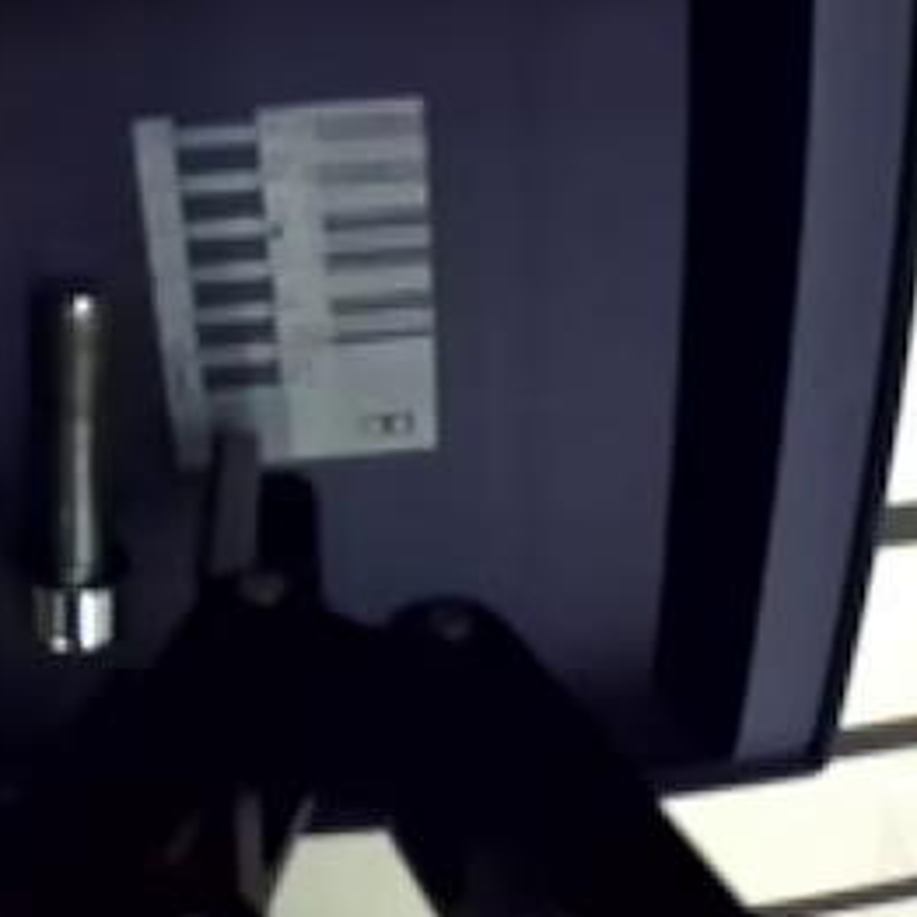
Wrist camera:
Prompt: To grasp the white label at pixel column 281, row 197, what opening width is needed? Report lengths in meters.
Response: 0.035m

